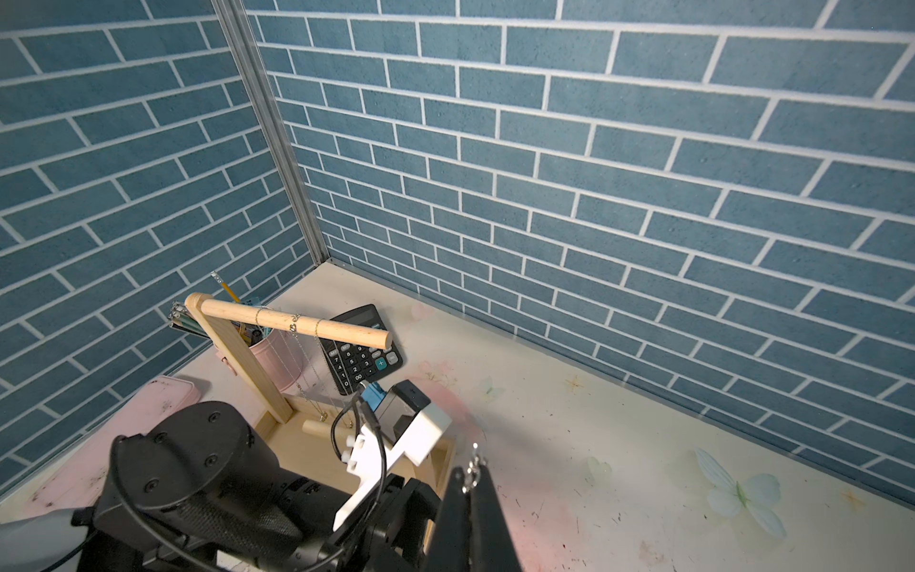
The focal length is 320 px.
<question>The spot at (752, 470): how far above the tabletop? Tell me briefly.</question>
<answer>Its height is 0.0cm.</answer>
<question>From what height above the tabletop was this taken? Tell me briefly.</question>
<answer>The camera is at 50.2cm.</answer>
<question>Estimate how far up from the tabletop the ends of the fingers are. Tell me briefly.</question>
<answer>The tips are 40.0cm up.</answer>
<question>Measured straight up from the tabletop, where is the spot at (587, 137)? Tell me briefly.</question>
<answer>It's 36.3cm up.</answer>
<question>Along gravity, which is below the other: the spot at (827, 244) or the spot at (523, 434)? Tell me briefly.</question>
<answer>The spot at (523, 434) is lower.</answer>
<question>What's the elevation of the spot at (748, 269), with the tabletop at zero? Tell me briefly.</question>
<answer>Its height is 25.5cm.</answer>
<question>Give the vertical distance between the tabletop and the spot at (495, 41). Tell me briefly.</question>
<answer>Its height is 44.6cm.</answer>
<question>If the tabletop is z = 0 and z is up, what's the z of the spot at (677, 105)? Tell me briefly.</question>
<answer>Its height is 40.7cm.</answer>
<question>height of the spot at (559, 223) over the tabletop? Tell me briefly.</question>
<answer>Its height is 24.5cm.</answer>
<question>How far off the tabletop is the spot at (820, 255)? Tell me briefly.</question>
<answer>Its height is 29.3cm.</answer>
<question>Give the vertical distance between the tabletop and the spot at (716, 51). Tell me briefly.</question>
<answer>It's 45.2cm up.</answer>
